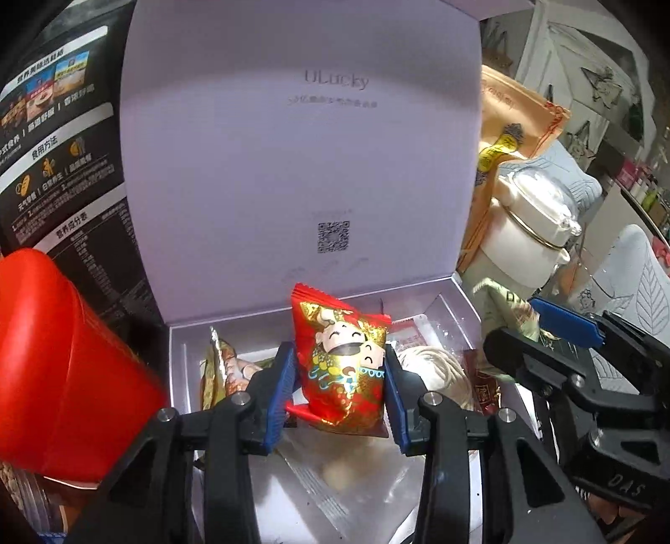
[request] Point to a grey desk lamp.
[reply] I can't see the grey desk lamp here.
